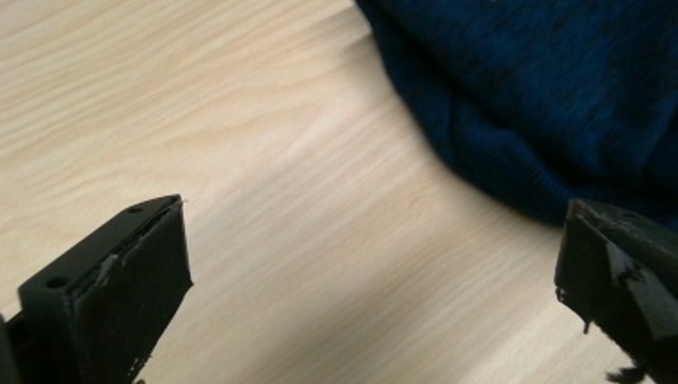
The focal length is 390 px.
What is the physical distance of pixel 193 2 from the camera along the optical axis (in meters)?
0.198

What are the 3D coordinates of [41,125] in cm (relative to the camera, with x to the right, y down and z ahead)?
(-13.1, -2.9, 16.8)

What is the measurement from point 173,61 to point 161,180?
6.3 centimetres

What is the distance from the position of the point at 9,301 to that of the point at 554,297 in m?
0.204

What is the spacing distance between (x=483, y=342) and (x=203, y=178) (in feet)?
0.414

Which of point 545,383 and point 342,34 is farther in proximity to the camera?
point 342,34

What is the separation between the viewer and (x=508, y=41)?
0.154 metres

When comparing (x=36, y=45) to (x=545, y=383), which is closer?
(x=545, y=383)

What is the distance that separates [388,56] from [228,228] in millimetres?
107

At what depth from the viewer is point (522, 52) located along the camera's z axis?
152 mm

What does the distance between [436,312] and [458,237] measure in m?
0.031

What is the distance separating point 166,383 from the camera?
0.132 meters

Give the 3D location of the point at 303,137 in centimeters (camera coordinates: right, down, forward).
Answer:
(-1.6, -2.4, 17.0)

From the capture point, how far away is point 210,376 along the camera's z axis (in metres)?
0.134

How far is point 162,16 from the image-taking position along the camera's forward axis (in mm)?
194

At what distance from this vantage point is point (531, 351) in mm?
140

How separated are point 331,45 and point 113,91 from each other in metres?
0.105

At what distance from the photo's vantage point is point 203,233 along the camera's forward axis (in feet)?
0.500

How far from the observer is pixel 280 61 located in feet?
0.608

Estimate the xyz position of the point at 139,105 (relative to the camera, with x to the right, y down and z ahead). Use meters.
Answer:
(-0.090, -0.039, 0.173)

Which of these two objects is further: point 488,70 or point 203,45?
point 203,45
